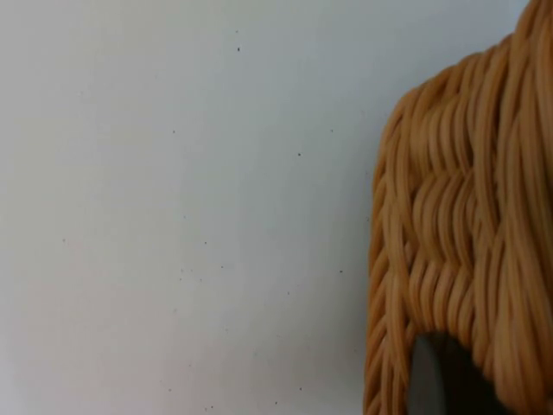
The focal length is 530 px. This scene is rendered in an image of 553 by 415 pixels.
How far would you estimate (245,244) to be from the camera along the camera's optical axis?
0.206 m

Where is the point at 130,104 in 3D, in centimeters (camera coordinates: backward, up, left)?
(-18.3, 3.9, 5.1)

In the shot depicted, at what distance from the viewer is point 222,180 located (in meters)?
0.202

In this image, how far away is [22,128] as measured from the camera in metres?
0.162

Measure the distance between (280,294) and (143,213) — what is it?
6.3 cm

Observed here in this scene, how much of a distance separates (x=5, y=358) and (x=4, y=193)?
49 mm

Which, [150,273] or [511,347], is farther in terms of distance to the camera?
[150,273]

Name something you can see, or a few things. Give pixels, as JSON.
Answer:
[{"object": "weave", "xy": [467, 242]}]

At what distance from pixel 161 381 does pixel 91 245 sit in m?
0.056

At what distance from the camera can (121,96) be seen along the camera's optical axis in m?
0.181

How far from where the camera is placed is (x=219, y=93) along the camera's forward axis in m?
0.202

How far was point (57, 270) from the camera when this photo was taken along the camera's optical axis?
0.554ft

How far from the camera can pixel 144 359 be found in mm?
187

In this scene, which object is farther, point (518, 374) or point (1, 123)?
point (1, 123)

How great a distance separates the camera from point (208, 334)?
201 mm

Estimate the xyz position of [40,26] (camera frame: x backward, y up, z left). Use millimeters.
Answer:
(-165, 59, 74)

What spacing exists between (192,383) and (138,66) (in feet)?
0.381
